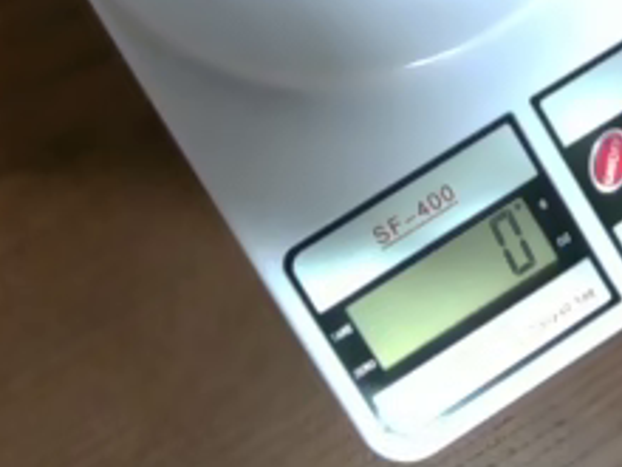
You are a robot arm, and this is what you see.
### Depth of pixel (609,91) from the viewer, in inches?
8.9

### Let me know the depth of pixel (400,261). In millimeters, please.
224

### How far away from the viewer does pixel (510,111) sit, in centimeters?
22.5

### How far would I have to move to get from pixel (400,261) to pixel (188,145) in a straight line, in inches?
2.3

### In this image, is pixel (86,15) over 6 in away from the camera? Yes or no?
yes

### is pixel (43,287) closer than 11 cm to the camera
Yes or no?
no

